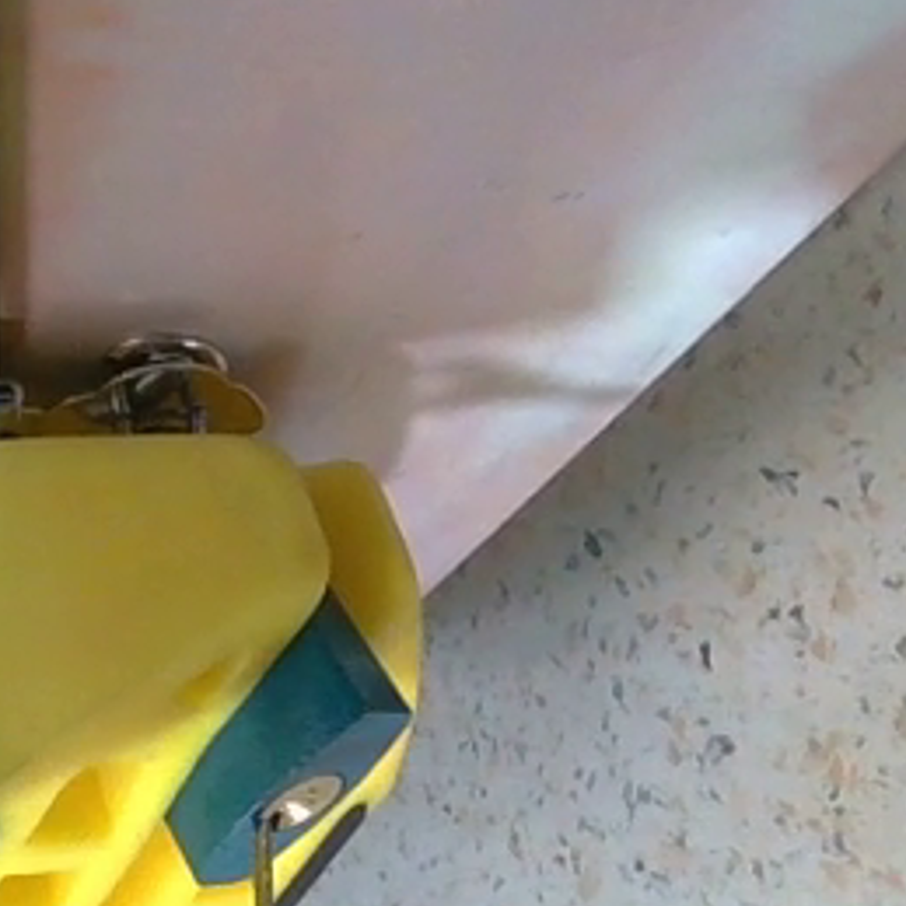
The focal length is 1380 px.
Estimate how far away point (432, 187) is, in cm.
10.5
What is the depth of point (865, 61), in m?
0.10
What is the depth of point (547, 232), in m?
0.11
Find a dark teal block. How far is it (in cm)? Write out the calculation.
Position in the image: (274, 711)
Edge pixels: (194, 876), (373, 652)
Size in the image = sqrt((373 - 194)^2 + (876 - 652)^2) = 287 px
Physical size: about 2.5 cm
Distance = focal length * physical size / size in the image = 1380 * 2.5 / 287 = 12.0 cm
